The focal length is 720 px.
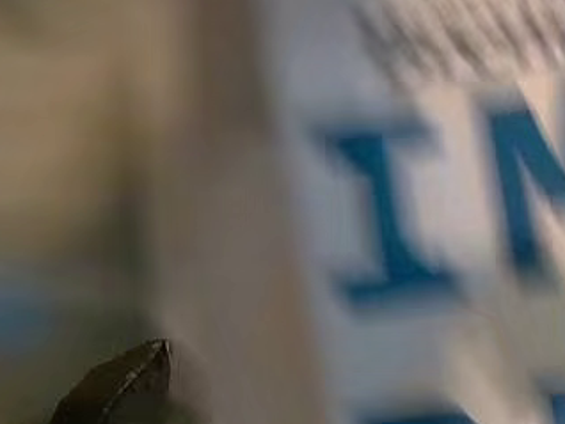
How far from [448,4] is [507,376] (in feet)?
0.255

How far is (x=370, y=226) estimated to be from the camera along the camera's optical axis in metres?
0.147

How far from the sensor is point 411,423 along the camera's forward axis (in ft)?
0.452

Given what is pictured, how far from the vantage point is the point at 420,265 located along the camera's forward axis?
143mm

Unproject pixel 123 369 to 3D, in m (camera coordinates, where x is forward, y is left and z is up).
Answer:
(0.095, 0.021, -0.021)

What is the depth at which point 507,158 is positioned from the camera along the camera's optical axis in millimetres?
145

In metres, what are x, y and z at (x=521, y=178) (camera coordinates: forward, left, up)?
(0.144, -0.048, 0.007)

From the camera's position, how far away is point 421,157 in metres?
0.147

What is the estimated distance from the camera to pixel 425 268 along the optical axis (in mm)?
143

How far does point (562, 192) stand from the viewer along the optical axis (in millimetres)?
142

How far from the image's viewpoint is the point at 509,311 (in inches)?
5.45

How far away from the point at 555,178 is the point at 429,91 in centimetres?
3.1

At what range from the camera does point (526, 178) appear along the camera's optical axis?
0.470ft

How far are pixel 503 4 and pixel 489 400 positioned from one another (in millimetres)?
82

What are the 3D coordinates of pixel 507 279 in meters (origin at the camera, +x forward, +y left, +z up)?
(0.140, -0.044, -0.013)
